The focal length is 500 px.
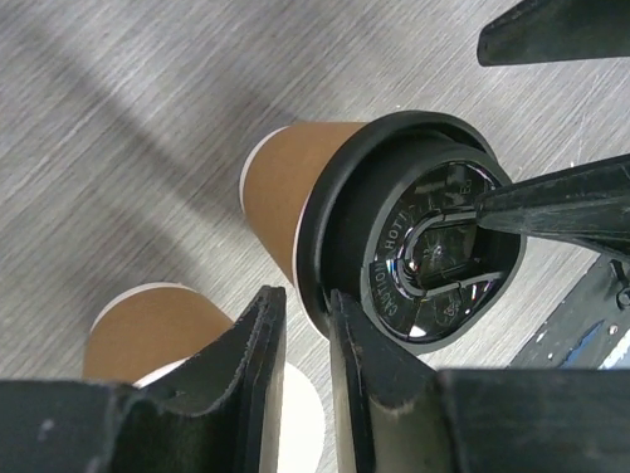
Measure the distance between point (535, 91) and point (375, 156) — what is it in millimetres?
206

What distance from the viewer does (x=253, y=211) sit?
0.688 feet

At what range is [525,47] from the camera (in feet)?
0.495

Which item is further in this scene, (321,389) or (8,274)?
(321,389)

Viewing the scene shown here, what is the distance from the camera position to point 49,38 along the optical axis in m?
0.183

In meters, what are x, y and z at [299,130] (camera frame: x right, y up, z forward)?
(-0.006, 0.045, 0.209)

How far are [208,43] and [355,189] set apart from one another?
0.353 ft

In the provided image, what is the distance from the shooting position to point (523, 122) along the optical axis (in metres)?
0.313

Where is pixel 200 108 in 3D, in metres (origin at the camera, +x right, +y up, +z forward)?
(-0.050, 0.056, 0.217)

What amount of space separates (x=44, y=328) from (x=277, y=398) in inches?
5.94

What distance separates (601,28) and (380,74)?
4.91 inches

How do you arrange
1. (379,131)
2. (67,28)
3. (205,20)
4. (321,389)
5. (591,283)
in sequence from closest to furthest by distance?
1. (379,131)
2. (67,28)
3. (205,20)
4. (321,389)
5. (591,283)

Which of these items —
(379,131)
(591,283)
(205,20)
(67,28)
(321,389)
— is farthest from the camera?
(591,283)

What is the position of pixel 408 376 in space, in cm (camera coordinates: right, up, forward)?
(1.5, -2.2, 7.9)

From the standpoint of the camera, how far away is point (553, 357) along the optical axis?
0.413 metres

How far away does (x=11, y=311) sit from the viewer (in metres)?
0.206

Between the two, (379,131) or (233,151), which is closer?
(379,131)

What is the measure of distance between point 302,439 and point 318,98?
0.155 m

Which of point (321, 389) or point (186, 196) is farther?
point (321, 389)

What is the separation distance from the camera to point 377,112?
26.0cm

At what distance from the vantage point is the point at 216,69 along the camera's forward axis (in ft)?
0.706

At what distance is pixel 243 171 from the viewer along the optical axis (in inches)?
9.16

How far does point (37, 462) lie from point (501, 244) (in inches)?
6.27
